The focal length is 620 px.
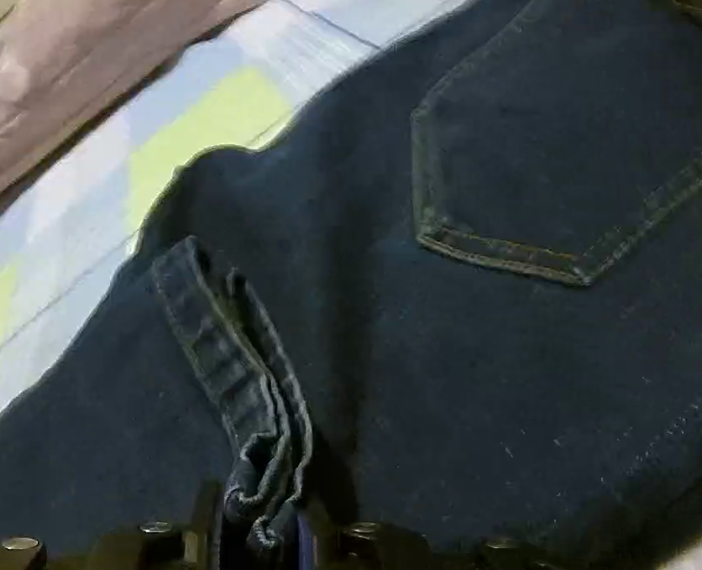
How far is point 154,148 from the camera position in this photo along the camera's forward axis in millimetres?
541

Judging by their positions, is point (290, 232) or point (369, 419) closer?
point (369, 419)

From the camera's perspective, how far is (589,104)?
205mm

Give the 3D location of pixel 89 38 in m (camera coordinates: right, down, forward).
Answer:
(-0.291, -0.297, 0.654)

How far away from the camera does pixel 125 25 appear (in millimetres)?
654

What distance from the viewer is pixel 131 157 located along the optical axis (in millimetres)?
559

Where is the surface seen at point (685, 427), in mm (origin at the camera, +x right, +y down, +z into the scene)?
(73, 28, 120)

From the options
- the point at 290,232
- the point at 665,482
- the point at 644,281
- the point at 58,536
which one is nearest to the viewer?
the point at 665,482

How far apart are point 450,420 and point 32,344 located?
370 mm

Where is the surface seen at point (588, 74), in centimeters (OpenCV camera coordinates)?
(8.8, -7.8, 21.2)

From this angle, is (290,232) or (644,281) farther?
(290,232)

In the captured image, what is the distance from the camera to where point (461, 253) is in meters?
0.184

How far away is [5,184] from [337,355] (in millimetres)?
698

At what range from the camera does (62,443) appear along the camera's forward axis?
0.208 metres

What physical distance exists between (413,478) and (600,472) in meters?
0.047

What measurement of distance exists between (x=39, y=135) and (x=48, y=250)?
9.48 inches

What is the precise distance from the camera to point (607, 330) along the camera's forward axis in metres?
0.145

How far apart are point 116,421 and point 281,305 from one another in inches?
2.73

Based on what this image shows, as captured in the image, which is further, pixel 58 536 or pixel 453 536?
pixel 58 536

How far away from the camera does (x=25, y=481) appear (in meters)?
0.206

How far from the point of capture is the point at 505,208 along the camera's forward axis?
0.191m

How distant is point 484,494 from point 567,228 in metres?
0.076

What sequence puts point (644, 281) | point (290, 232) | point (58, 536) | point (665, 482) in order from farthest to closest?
point (290, 232) > point (58, 536) > point (644, 281) > point (665, 482)
